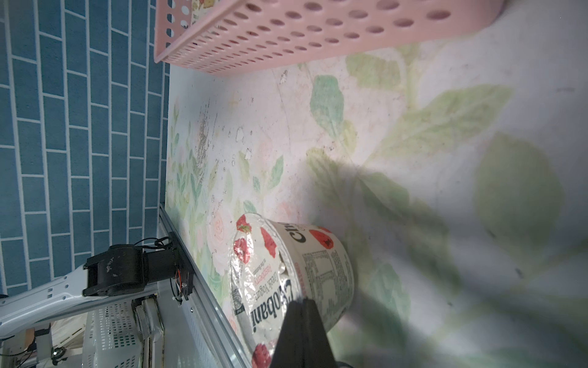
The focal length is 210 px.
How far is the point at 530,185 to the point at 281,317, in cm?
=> Somewhere around 11.8 cm.
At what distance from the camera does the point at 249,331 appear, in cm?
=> About 12.2 cm from the camera.
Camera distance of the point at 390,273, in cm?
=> Depth: 12.3 cm.
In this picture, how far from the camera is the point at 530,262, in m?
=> It's 0.081 m away.
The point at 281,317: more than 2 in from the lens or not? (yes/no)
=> Yes.
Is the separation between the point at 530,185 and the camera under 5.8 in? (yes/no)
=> Yes.
